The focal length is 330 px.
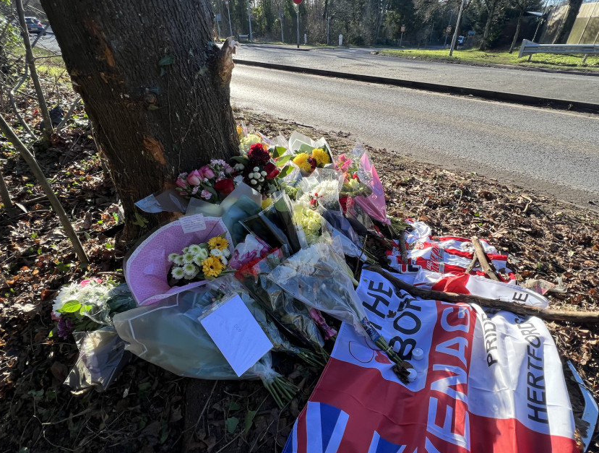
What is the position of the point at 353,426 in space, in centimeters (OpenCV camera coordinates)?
(28, 101, 162)

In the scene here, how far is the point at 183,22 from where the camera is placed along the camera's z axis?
6.73 feet

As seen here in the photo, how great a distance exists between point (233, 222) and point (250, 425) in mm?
1207

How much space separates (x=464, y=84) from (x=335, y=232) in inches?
330

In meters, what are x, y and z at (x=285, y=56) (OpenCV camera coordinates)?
(-0.62, -7.83, 15.47)

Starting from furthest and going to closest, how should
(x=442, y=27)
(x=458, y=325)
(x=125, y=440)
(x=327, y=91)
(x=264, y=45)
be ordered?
1. (x=442, y=27)
2. (x=264, y=45)
3. (x=327, y=91)
4. (x=458, y=325)
5. (x=125, y=440)

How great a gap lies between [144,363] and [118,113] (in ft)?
5.04

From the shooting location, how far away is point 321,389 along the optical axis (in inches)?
69.8

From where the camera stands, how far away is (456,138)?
5.48 meters

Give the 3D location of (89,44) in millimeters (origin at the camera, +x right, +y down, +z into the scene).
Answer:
(-1164, -1011, 1922)

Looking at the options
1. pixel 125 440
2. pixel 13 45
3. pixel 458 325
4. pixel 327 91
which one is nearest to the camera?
pixel 125 440

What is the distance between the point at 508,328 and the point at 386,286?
822mm

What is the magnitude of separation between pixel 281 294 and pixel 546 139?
560 cm

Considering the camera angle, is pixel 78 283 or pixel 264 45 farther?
pixel 264 45

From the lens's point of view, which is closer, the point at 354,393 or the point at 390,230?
the point at 354,393

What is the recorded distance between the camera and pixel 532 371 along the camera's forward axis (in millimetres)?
1822

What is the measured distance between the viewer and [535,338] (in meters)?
1.97

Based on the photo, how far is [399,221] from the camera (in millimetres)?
3199

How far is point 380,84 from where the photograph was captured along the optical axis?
942cm

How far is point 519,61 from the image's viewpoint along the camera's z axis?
42.8 ft

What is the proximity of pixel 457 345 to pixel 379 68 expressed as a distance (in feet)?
37.8

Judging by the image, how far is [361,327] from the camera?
2.05 metres

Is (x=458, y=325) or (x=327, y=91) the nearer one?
(x=458, y=325)
